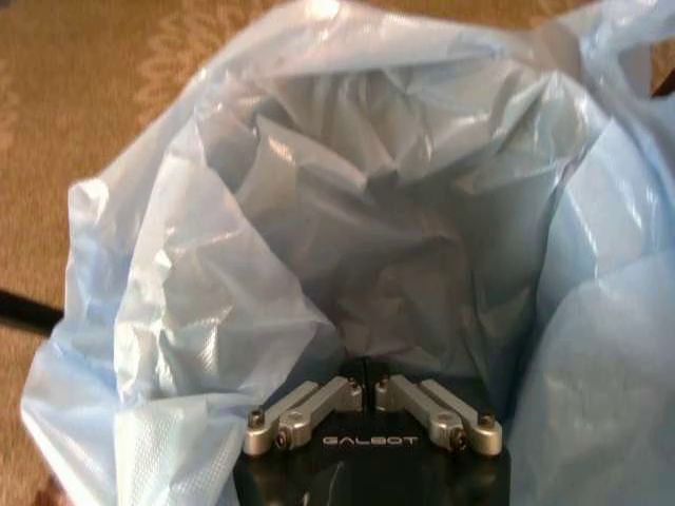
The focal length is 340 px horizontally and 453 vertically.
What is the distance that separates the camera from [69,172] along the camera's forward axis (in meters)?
0.474

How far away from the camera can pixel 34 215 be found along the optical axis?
1.475ft

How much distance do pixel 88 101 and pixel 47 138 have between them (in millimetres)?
68

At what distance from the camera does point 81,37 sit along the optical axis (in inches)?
22.43

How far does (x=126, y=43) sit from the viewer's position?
0.564m

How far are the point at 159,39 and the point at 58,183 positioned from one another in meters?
0.238

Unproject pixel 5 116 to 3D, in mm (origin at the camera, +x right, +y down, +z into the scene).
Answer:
(-499, -160, 509)

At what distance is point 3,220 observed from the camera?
17.56 inches

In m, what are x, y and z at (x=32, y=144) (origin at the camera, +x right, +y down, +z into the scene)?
(-0.445, -0.123, 0.490)

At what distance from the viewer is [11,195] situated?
1.509 feet

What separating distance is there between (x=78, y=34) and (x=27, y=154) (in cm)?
19.4

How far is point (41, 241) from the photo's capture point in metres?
0.436

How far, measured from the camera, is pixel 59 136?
49.7cm

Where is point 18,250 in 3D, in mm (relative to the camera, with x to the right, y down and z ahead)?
(-409, -8, 432)

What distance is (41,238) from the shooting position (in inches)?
17.21
